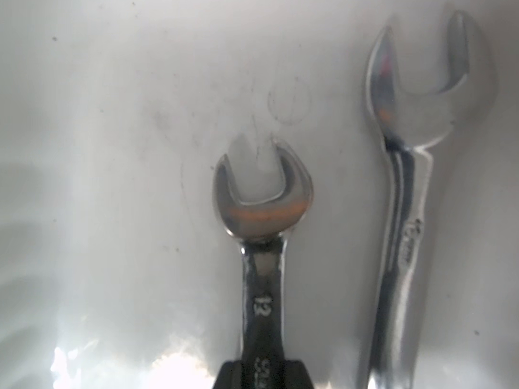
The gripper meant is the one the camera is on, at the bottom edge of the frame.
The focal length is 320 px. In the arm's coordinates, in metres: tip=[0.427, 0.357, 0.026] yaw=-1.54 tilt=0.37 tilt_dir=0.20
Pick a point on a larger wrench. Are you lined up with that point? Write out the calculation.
Larger wrench: pixel (402, 239)
Where the gripper would land: (248, 369)
Error right in the image ≈ 0.043 m
Error up in the image ≈ 0.042 m
Image right, in the arm's axes = (cos(yaw), sin(yaw)) = (cos(-1.54), sin(-1.54)) = (0.031, -1.000)
Image up, in the arm's axes = (-sin(yaw), cos(yaw)) = (1.000, 0.031)
Move = error right * image right + error up * image up = 0.043 * (0.031, -1.000) + 0.042 * (1.000, 0.031) = (0.043, -0.042) m
New position = tip + move = (0.427, 0.357) + (0.043, -0.042) = (0.470, 0.315) m
Distance to move = sqrt(0.043^2 + (-0.042)^2) = 0.060 m
Lined up (within 0.02 m)? 0.060 >= 0.02, so no
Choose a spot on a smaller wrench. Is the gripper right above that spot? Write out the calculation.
Smaller wrench: pixel (262, 309)
Where the gripper would land: (248, 369)
Error right in the image ≈ 0.005 m
Error up in the image ≈ 0.025 m
Image right, in the arm's axes = (cos(yaw), sin(yaw)) = (cos(-1.54), sin(-1.54)) = (0.031, -1.000)
Image up, in the arm's axes = (-sin(yaw), cos(yaw)) = (1.000, 0.031)
Move = error right * image right + error up * image up = 0.005 * (0.031, -1.000) + 0.025 * (1.000, 0.031) = (0.025, -0.004) m
New position = tip + move = (0.427, 0.357) + (0.025, -0.004) = (0.452, 0.353) m
Distance to move = sqrt(0.025^2 + (-0.004)^2) = 0.025 m
Lined up (within 0.02 m)? 0.025 >= 0.02, so no
